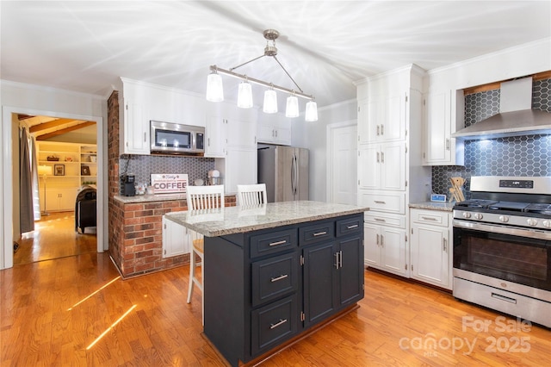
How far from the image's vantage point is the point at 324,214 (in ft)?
6.44

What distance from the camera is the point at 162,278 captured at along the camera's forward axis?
10.2 ft

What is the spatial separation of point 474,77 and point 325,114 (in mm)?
2277

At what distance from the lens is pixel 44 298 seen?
2.58m

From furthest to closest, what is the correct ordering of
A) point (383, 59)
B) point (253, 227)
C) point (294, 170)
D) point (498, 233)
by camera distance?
point (294, 170), point (383, 59), point (498, 233), point (253, 227)

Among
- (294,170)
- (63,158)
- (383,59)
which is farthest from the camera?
(63,158)

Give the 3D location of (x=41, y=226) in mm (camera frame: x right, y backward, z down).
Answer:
(-5106, -5867, 931)

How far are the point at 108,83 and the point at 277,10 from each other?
103 inches

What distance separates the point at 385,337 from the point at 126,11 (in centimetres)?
301

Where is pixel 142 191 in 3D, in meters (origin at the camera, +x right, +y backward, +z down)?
(-1.83, -3.69, 0.11)

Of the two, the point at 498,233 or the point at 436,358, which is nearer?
the point at 436,358

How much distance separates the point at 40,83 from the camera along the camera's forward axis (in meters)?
3.47

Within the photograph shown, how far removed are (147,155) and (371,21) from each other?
10.3 ft

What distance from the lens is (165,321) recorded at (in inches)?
86.7

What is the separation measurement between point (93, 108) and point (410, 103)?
428cm

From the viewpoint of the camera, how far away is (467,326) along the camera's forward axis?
2.14m

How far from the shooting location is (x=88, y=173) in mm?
8305

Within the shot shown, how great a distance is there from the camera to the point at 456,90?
2.86 m

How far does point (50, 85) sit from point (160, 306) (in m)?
3.25

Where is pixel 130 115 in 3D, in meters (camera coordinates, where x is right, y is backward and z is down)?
(-1.78, -3.29, -0.83)

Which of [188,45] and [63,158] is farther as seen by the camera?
[63,158]

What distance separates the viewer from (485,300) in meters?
2.36

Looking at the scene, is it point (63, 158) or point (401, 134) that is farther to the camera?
point (63, 158)
